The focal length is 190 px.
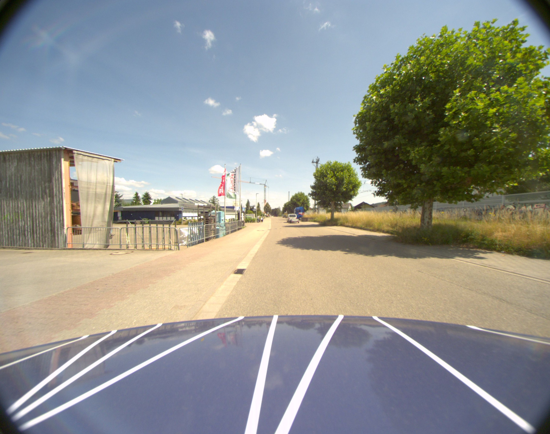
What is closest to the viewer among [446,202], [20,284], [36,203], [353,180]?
[20,284]

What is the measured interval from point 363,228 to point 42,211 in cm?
2255

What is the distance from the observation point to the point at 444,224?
11899 mm

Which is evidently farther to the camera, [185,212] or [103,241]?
[185,212]

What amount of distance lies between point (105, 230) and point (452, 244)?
16.8 meters

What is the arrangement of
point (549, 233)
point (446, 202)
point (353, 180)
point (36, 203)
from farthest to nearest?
point (353, 180), point (36, 203), point (446, 202), point (549, 233)

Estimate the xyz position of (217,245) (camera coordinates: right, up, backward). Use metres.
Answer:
(-3.20, -1.46, -10.57)

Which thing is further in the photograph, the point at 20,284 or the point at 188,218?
the point at 188,218

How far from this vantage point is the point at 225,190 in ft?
80.5

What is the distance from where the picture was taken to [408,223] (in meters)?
13.8

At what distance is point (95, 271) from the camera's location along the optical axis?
5.91 m

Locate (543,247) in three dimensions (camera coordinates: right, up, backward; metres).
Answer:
(8.36, -0.89, -6.03)

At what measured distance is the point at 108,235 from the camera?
31.2ft

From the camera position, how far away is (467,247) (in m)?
8.33

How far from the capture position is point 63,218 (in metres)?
9.40

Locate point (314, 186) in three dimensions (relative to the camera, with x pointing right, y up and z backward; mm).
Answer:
(5450, 4737, -27653)

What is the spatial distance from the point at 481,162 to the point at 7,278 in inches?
588

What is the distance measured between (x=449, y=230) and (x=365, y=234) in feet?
20.3

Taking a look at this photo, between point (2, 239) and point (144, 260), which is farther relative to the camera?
point (2, 239)

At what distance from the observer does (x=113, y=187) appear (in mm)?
10913

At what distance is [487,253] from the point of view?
295 inches

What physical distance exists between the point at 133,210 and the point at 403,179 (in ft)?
181

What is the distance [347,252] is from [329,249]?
1.06 m
